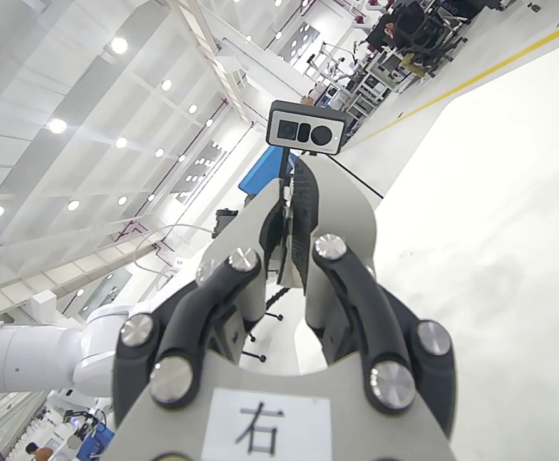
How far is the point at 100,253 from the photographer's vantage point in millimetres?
6173

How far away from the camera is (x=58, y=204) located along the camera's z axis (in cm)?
467.7

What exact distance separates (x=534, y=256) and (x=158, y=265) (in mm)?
6866

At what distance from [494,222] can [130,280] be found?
6997 mm

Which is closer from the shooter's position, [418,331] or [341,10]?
[418,331]

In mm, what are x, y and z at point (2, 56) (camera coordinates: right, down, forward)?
(-2721, -1647, 2435)

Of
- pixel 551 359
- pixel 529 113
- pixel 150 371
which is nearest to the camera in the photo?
pixel 150 371

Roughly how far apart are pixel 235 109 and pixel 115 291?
15.375 ft

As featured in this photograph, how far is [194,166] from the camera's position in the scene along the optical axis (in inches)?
252.73

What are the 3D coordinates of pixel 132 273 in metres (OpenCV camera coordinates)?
(-3.059, 0.897, 6.398)

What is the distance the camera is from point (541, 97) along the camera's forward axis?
0.337 meters

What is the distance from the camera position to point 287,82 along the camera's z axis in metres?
4.743

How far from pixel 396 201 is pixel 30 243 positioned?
588.8cm

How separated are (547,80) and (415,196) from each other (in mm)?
235

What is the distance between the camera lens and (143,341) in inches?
2.83

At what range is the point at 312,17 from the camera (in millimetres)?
5654

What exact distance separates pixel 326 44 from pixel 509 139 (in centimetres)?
657.0

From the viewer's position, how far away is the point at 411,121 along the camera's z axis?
3.463 meters

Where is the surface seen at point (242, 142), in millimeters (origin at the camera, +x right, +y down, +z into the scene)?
(-744, -1916, 6263)

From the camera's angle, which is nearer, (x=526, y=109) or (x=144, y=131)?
(x=526, y=109)

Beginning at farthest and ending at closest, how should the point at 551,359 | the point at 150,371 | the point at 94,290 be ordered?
the point at 94,290 → the point at 551,359 → the point at 150,371

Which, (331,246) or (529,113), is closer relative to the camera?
(331,246)

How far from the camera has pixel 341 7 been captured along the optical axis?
556.9 centimetres
